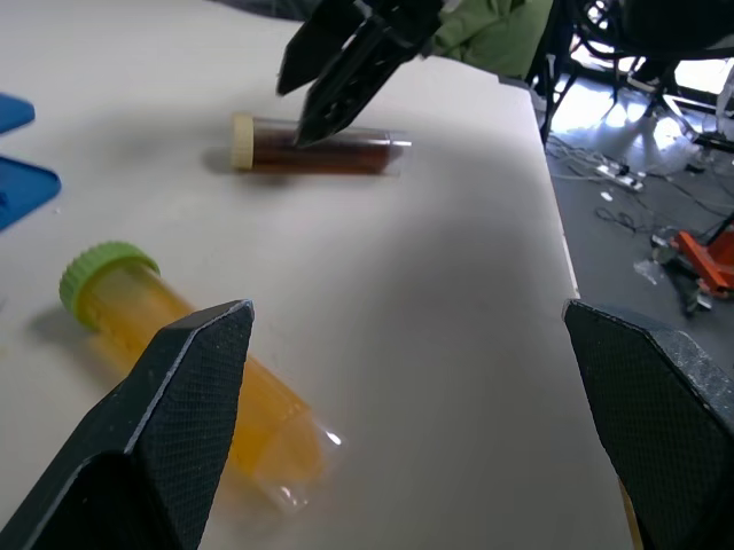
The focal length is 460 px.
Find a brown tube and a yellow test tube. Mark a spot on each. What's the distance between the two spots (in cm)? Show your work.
Brown tube: at (264, 148), depth ≈ 27.7 cm
Yellow test tube: at (112, 289), depth ≈ 16.2 cm
Difference across the image ≈ 8.7 cm
Depth difference = 27.7 - 16.2 = 11.5 cm
Total distance = √(difference across the image² + depth difference²) = √(8.7² + 11.5²) = 14.4 cm
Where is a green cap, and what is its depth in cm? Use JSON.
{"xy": [106, 254], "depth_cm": 16.3}
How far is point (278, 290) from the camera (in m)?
0.208
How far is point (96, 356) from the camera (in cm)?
16.8
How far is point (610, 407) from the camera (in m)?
0.083
